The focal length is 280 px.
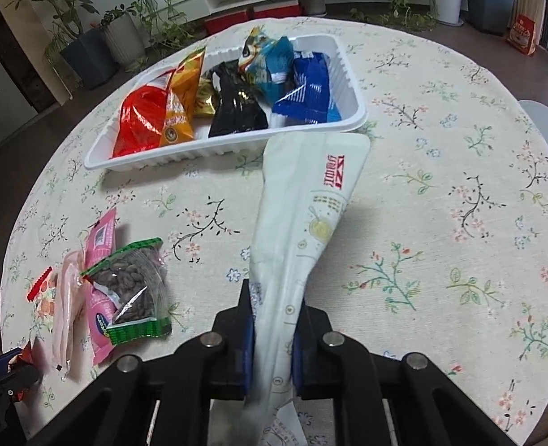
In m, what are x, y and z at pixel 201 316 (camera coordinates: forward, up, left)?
(0.158, -0.058, 0.045)

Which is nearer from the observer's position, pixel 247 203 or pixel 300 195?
pixel 300 195

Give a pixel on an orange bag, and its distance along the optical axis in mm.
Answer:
(181, 99), 229 mm

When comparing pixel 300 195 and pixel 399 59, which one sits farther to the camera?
pixel 399 59

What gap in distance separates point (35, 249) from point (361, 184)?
34.0 centimetres

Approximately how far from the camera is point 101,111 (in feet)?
1.193

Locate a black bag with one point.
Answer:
(237, 108)

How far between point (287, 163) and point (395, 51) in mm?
296

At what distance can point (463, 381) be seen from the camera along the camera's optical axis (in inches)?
4.14

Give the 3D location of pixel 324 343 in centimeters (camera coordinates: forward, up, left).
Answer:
(7.5, -3.6, -1.5)

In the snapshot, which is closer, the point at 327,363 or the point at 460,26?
the point at 327,363

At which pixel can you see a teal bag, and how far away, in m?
(271, 63), 0.221 m

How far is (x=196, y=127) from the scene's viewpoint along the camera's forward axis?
0.252 m

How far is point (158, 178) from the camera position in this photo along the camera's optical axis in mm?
230

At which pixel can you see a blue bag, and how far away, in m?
[309, 88], 0.212 m

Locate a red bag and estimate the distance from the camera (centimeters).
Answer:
(139, 124), 24.2 centimeters

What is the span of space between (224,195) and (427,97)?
218 millimetres

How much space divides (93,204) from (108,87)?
222.5 centimetres

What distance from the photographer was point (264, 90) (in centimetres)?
23.4

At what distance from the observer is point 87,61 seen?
161.6 cm

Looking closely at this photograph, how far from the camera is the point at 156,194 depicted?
0.220 metres

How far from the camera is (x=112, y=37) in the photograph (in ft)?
4.964
